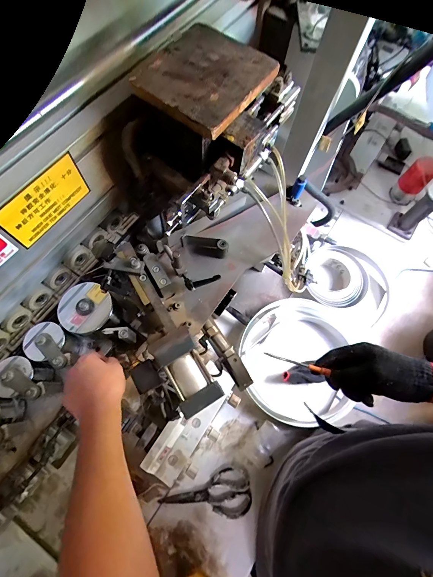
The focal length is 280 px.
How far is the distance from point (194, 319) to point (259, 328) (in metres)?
0.368

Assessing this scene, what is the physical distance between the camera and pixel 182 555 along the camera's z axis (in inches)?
27.14

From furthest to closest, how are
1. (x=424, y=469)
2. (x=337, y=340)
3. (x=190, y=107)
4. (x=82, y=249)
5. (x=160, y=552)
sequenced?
(x=337, y=340) > (x=160, y=552) > (x=82, y=249) > (x=190, y=107) > (x=424, y=469)

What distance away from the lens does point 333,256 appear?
915mm

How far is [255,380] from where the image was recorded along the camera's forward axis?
84.1cm

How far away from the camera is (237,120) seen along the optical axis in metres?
0.405

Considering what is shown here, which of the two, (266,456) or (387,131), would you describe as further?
(387,131)

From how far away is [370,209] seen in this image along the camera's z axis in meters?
1.002

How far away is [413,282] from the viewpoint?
146.6cm

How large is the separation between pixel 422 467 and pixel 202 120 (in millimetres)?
437

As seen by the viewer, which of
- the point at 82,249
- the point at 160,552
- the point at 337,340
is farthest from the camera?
the point at 337,340

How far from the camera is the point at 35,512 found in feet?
2.371

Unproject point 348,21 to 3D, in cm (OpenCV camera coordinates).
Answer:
(17.0, -34.4, 35.7)

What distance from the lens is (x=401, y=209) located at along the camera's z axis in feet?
3.313

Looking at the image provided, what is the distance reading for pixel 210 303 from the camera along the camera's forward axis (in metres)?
0.591

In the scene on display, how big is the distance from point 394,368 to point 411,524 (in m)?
0.212

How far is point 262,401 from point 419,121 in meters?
1.130

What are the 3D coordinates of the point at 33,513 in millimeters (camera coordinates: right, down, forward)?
(-476, 586, 721)

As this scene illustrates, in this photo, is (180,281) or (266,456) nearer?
(180,281)

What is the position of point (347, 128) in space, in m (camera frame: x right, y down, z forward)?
(0.301, -0.367, 0.635)

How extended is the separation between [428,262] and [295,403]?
120.4 cm

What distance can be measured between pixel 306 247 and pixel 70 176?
0.633m
